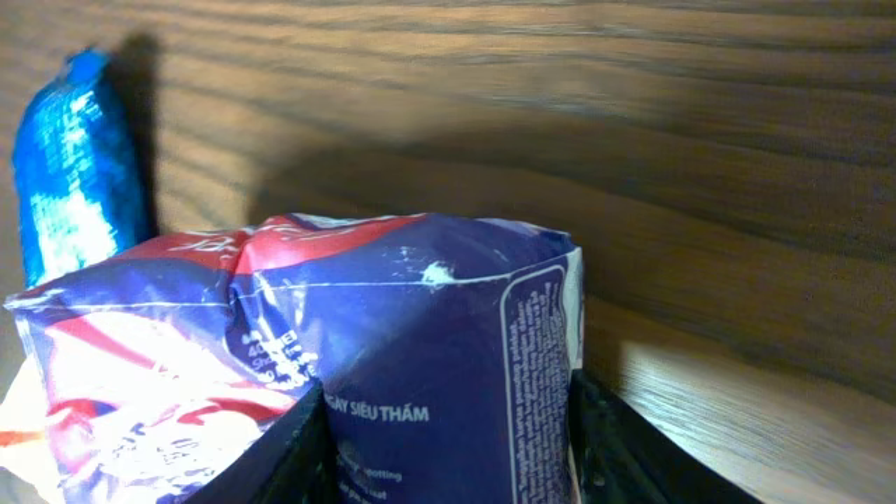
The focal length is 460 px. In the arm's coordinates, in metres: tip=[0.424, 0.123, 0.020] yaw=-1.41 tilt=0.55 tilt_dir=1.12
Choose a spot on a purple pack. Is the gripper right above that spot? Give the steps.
Purple pack: pixel (415, 308)
Spot straight below the gripper: (442, 416)
Offset right in the image ≈ 0.005 m (measured in the arm's xy plane; from this camera angle, the point appears left of the landing spot)
Offset up in the image ≈ 0.029 m
Image right, in the arm's axes = (cos(yaw), sin(yaw)) = (cos(-1.41), sin(-1.41)) = (0.160, -0.987)
Image up, in the arm's axes = (-sin(yaw), cos(yaw)) = (0.987, 0.160)
Move = offset right × image right + offset up × image up = 0.005 × (0.160, -0.987) + 0.029 × (0.987, 0.160) = (0.029, 0.000) m
New position = tip + move = (0.424, 0.123) + (0.029, 0.000) = (0.453, 0.123) m
Distance to move = √(0.029² + 0.000²) = 0.029 m
Lined up (within 0.02 m)? 0.029 ≥ 0.02, so no
